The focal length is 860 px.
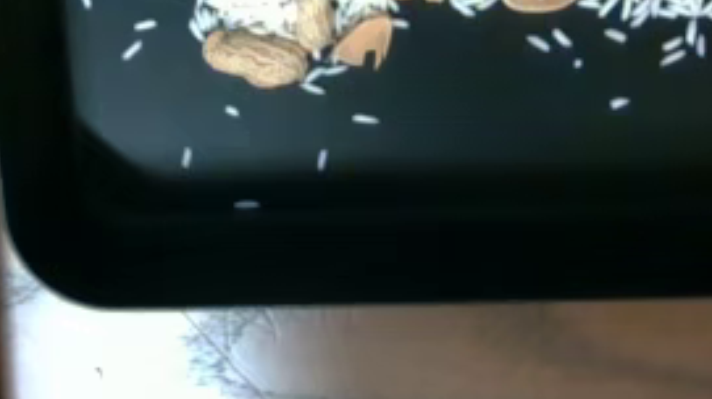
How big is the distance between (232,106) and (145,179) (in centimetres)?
3.3

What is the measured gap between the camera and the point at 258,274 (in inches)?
8.64

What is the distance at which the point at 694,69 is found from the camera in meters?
0.240

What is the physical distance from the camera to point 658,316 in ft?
0.874

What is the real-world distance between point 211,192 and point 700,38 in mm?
135

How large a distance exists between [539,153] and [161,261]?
0.107 m

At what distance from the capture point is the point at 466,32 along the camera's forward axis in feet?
0.754

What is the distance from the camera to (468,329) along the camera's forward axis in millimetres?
262

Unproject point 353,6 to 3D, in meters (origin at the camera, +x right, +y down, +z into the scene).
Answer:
(-0.001, -0.051, 0.225)

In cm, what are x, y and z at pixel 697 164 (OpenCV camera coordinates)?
(9.2, -1.0, 25.0)

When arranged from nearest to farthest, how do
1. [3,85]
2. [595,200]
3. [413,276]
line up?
1. [3,85]
2. [413,276]
3. [595,200]

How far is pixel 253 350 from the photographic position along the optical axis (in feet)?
0.848

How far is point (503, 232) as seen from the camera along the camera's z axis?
0.245 m

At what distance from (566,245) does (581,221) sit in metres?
0.010

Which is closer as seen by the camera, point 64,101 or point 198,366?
point 64,101

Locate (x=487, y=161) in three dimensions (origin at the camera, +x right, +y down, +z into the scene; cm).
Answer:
(3.5, -1.1, 24.3)

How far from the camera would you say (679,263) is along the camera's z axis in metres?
0.233

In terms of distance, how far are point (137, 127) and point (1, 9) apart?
0.166ft

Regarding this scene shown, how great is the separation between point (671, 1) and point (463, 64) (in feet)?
0.178

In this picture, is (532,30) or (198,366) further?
(198,366)

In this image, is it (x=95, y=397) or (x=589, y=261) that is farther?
(x=95, y=397)

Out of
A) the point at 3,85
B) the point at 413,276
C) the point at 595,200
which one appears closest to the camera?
the point at 3,85

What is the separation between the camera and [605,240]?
0.805 ft
